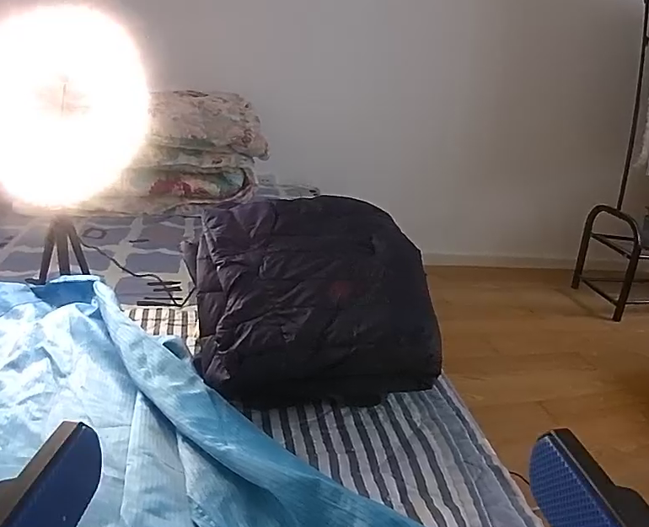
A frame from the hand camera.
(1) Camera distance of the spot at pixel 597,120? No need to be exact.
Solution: The spot at pixel 597,120 lies at roughly 208 centimetres from the camera.
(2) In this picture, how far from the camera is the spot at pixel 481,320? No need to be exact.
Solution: The distance between the lens and the spot at pixel 481,320 is 165 centimetres.
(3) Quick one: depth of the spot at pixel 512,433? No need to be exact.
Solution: Relative to the camera, the spot at pixel 512,433 sits at a depth of 111 centimetres.
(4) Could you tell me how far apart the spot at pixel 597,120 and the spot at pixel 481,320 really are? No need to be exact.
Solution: The spot at pixel 597,120 and the spot at pixel 481,320 are 119 centimetres apart.
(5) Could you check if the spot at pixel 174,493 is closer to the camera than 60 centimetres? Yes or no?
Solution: yes
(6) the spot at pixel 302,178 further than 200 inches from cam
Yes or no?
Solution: no
